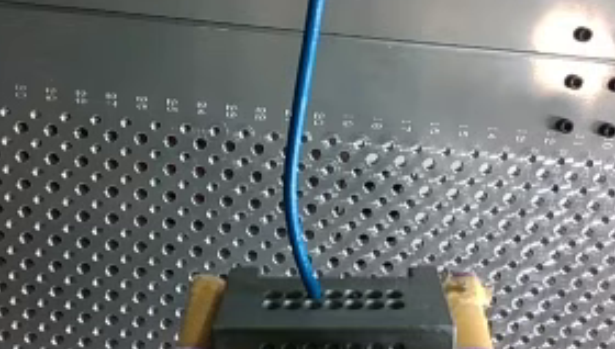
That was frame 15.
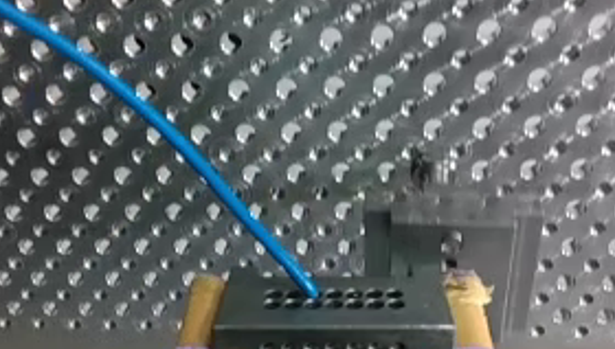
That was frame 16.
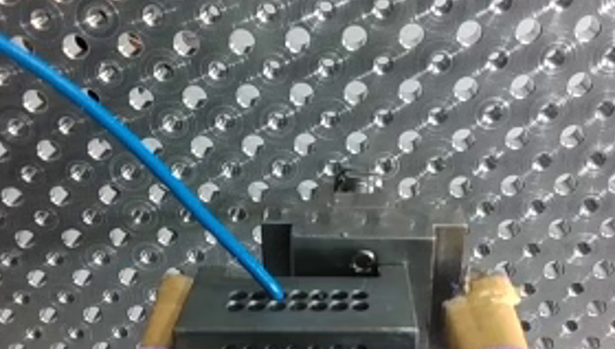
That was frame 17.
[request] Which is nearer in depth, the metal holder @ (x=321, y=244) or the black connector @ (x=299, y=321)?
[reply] the black connector
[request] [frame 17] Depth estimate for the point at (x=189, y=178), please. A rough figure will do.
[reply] about 0.27 m
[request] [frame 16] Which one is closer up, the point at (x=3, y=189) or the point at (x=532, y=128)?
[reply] the point at (x=532, y=128)
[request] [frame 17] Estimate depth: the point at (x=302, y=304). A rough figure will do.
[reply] about 0.12 m
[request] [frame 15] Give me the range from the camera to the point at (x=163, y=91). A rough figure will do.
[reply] about 0.45 m
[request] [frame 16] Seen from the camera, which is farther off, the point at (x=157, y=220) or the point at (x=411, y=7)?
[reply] the point at (x=157, y=220)
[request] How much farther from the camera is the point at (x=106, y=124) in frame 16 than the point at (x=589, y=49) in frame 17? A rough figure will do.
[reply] 0.06 m
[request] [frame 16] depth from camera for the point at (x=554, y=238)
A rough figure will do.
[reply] about 0.29 m
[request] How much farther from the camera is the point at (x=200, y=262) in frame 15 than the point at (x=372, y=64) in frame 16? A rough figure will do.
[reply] 0.21 m
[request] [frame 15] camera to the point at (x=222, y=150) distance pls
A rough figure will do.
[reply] about 0.46 m
